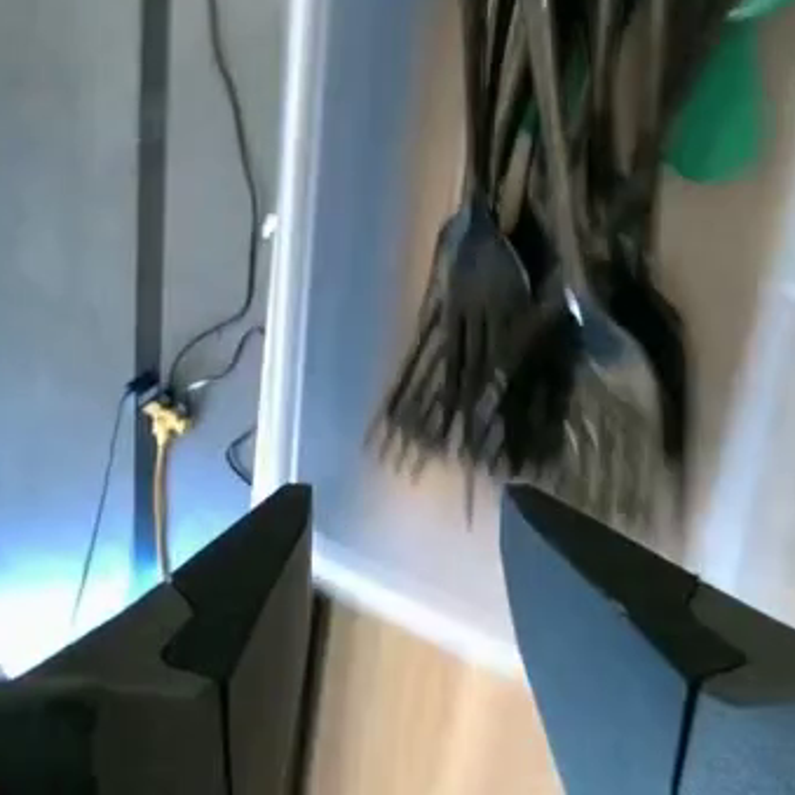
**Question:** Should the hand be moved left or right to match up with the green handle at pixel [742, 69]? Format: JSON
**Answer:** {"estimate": "right"}

